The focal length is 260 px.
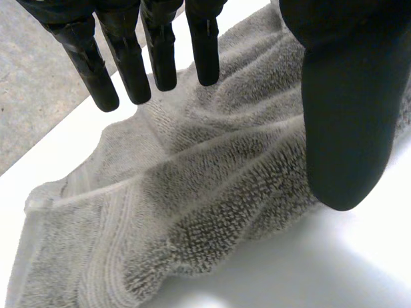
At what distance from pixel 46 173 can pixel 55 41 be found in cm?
32.7

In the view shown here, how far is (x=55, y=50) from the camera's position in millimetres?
618

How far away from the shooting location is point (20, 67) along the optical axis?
0.587 meters

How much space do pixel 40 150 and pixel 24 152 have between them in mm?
78

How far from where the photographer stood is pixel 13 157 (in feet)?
2.031

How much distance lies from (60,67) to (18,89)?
0.103 meters

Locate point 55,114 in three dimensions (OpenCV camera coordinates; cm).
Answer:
(-37.2, -9.7, 64.9)

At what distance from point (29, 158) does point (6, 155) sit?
0.226 feet

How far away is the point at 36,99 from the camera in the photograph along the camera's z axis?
24.38 inches

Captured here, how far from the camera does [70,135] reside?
1.858ft

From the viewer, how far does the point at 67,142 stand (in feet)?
1.812

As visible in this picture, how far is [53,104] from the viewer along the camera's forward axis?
64.2 cm

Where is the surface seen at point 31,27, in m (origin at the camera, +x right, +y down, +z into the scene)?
(-0.387, -0.281, 0.581)

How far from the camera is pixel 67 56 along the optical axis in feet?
2.082
